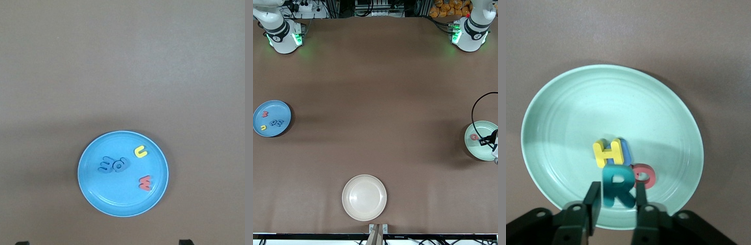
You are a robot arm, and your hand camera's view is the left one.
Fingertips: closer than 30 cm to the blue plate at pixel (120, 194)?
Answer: no
